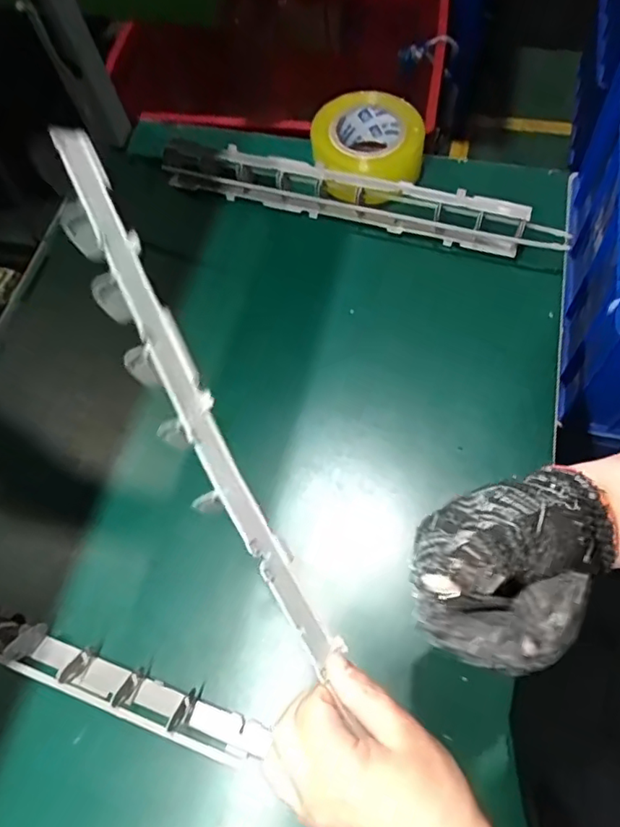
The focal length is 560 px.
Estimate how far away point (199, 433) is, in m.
0.312
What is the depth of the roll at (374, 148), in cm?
65.7
